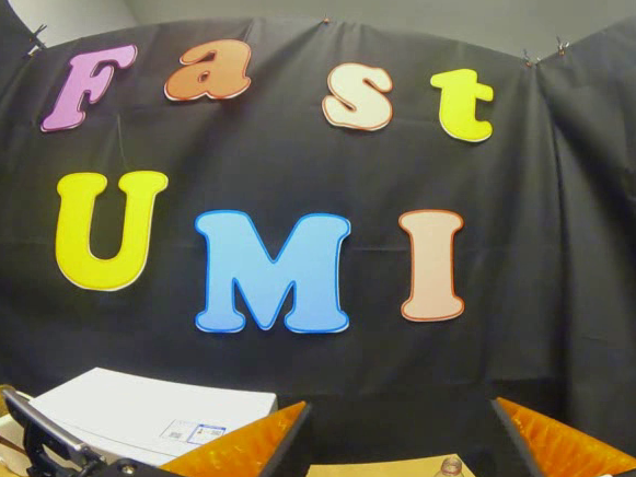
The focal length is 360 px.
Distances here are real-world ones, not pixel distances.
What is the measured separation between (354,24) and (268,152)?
1.800ft

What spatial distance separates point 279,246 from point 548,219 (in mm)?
646

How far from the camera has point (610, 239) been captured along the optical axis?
1.765 feet

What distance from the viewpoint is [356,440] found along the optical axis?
68.8 cm

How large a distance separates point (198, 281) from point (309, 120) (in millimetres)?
480

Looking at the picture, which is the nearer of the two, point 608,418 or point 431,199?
point 608,418

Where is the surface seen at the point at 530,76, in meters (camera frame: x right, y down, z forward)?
(0.617, -0.598, 0.830)

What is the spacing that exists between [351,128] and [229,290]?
50.2cm

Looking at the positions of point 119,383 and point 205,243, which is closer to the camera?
point 119,383

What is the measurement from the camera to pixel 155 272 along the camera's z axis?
0.711m

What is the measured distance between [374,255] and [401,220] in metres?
0.109

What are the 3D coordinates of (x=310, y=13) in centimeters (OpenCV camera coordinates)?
(-8.2, -86.3, 96.4)

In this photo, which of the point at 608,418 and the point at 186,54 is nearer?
the point at 608,418

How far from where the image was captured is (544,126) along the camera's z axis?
30.23 inches

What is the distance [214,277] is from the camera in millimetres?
722

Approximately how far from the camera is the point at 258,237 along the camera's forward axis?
0.743m

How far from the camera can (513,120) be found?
2.677ft

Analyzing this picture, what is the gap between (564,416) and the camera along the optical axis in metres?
0.529

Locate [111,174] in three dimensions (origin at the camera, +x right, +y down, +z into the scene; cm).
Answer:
(-50.6, -17.6, 72.2)

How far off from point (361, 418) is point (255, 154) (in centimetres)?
72.0

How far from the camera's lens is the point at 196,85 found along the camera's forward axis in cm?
77.9
